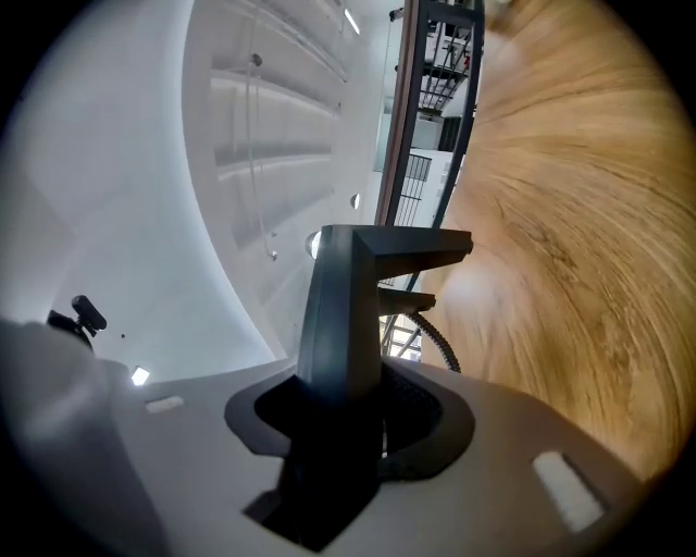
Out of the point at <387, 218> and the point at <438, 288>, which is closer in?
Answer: The point at <438, 288>.
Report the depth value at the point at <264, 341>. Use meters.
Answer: 2.1m.
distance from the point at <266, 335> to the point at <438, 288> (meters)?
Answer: 2.4m.
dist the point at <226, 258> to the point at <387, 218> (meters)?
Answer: 1.4m.
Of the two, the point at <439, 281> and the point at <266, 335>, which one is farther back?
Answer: The point at <266, 335>.
